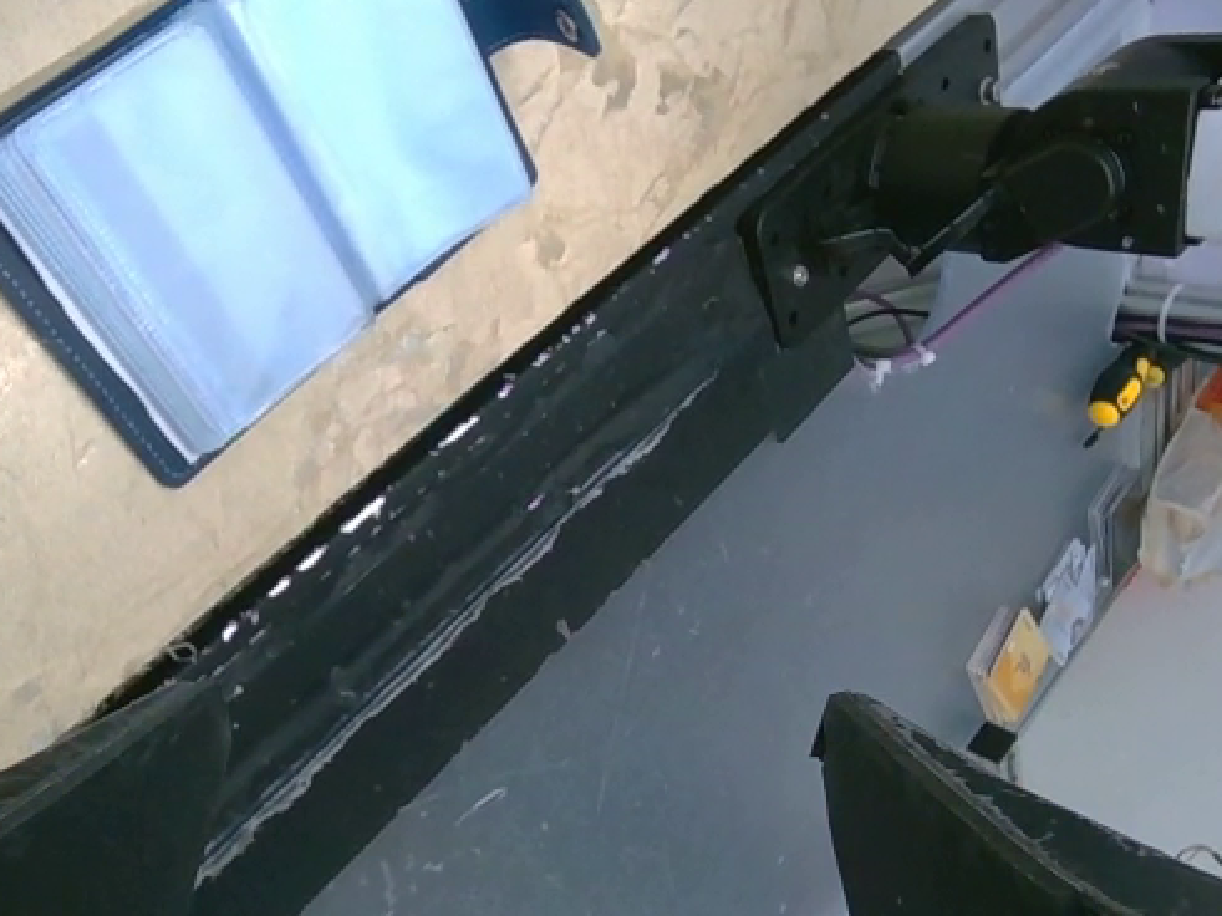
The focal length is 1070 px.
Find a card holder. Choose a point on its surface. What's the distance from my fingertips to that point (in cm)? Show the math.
Where the fingertips would meet: pixel (519, 708), depth ~ 14.8 cm
Card holder: pixel (212, 197), depth ~ 27.8 cm
Forward = object depth - fingertip depth = 27.8 - 14.8 = 13.0 cm
Right of the fingertips ~ -8.7 cm
Down from the fingertips ~ -11.1 cm
Straight-line distance = sqrt(forward**2 + right**2 + down**2) = sqrt(13.0**2 + (-8.7)**2 + (-11.1)**2) = 19.2 cm
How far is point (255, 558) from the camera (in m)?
0.335
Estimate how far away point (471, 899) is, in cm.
44.4
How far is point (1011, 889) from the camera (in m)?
0.085
